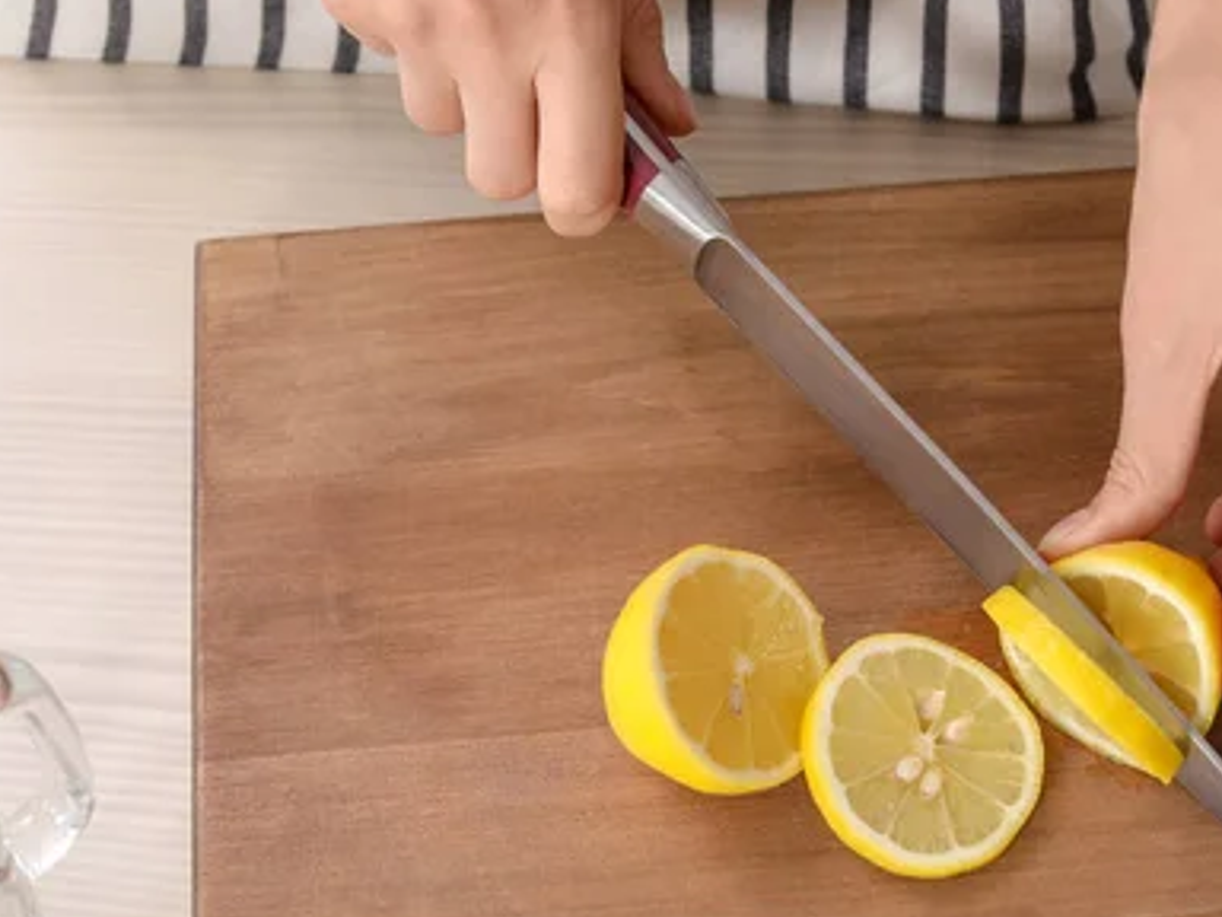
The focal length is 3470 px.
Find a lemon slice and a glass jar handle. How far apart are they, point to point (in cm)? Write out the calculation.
Lemon slice: at (921, 756), depth ≈ 80.0 cm
Glass jar handle: at (49, 733), depth ≈ 76.1 cm
Gap across the image ≈ 19.3 cm
Depth gap = 80.0 - 76.1 = 3.9 cm
Total distance = √(gap across the image² + depth gap²) = √(19.3² + 3.9²) = 19.7 cm
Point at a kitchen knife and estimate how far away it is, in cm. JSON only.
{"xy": [905, 456], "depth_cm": 83.2}
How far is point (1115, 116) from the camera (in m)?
0.932
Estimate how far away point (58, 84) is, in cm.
92.4
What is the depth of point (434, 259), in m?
0.882
